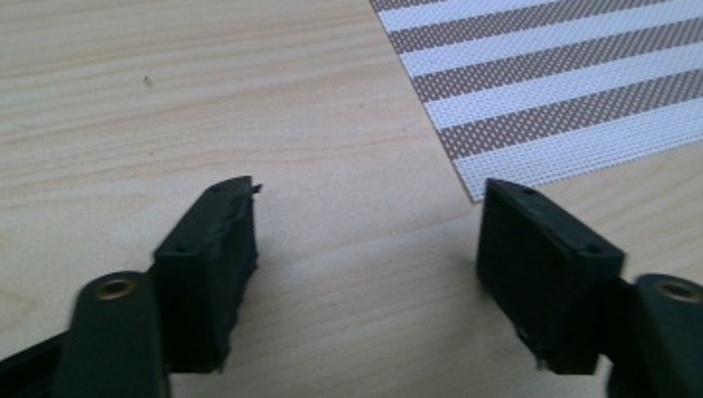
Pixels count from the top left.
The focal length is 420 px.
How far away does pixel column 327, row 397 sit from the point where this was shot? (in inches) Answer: about 3.7 in
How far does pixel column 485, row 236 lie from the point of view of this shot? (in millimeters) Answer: about 92 mm
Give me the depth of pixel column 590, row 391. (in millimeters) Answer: about 96 mm
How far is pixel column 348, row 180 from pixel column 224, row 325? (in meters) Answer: about 0.058 m
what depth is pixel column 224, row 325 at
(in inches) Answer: about 2.9 in
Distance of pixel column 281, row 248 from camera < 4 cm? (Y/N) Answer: N
